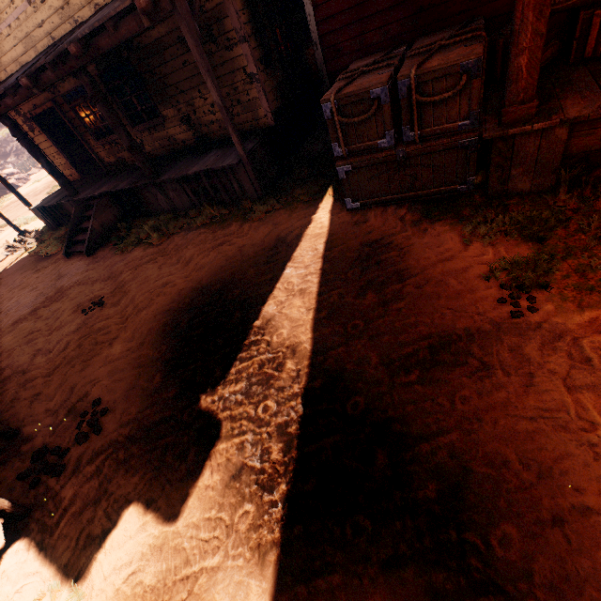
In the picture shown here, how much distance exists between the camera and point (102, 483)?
11.0 ft

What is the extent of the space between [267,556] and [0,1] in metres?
13.2

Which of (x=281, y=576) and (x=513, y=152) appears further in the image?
(x=513, y=152)

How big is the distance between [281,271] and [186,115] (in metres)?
6.27

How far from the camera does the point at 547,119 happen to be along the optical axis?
138 inches

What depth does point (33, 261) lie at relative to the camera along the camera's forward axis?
9.91 meters

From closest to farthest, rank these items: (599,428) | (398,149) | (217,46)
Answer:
(599,428) < (398,149) < (217,46)

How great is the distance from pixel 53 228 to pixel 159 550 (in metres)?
13.4

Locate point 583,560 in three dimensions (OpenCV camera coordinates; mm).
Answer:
(1742, 1597, 1849)

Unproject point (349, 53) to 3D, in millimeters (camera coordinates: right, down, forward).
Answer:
(992, -4960, 6047)

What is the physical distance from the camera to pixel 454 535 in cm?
211

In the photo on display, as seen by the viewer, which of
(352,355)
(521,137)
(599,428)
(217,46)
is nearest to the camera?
(599,428)

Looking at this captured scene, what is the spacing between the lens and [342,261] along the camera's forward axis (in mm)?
4594

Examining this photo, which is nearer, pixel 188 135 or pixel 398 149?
pixel 398 149

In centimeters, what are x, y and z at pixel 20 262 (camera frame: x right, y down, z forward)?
(-963, -131, 1033)

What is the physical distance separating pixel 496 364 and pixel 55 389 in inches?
242

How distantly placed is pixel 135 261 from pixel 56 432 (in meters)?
4.13

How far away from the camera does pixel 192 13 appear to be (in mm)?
5117

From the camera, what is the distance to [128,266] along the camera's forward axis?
280 inches

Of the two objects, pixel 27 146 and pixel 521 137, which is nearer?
pixel 521 137

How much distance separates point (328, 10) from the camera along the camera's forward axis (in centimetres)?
566

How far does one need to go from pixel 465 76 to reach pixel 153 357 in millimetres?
5658

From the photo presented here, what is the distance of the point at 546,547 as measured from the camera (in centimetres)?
194
